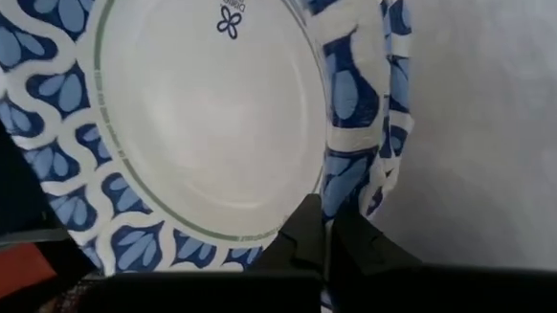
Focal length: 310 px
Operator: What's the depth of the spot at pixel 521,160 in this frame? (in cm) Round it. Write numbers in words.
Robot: Fifteen centimetres.
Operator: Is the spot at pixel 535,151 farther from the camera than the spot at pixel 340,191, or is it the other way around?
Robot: The spot at pixel 535,151.
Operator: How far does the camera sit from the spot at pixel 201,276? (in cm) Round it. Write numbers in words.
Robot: Three centimetres.
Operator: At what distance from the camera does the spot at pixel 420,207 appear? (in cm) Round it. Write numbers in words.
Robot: Eighteen centimetres.
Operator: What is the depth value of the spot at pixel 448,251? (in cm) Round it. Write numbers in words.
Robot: Eighteen centimetres.
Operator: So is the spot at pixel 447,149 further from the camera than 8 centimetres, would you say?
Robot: Yes.
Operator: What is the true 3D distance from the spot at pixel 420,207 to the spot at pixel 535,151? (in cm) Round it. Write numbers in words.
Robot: Six centimetres.
